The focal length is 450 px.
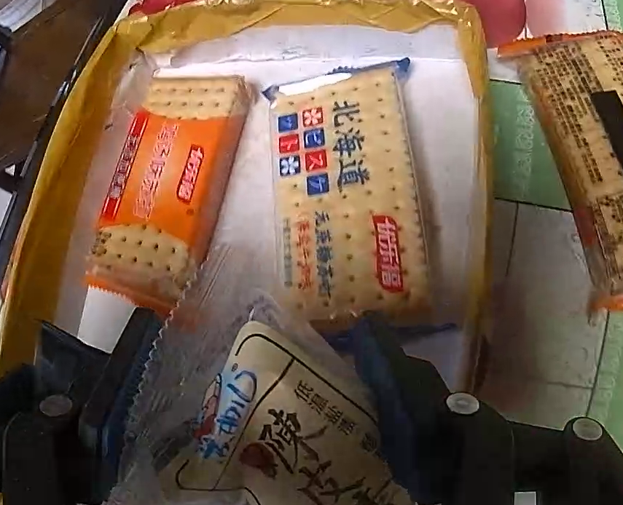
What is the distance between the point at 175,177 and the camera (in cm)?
18.6

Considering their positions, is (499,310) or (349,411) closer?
(349,411)

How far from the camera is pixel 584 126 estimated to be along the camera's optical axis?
0.15 meters

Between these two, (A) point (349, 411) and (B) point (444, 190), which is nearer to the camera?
(A) point (349, 411)

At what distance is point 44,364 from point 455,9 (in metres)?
0.21

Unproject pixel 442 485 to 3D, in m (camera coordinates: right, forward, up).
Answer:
(0.025, 0.071, -0.042)

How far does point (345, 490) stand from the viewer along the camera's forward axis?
0.09 metres

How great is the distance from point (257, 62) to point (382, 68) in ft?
0.24

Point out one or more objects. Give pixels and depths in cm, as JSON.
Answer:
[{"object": "cream label", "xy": [286, 444], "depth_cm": 8.9}]

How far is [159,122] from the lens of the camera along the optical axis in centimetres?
19.6

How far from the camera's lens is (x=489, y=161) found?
136 millimetres

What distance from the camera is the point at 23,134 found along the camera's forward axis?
2.238ft

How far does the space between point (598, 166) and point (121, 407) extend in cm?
16.9

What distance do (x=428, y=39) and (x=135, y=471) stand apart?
19.1cm

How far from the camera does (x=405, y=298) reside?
0.492 feet

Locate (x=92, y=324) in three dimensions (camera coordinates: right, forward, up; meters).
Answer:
(-0.108, 0.204, -0.039)

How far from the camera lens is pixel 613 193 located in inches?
5.43

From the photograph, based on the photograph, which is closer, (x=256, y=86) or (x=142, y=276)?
(x=142, y=276)
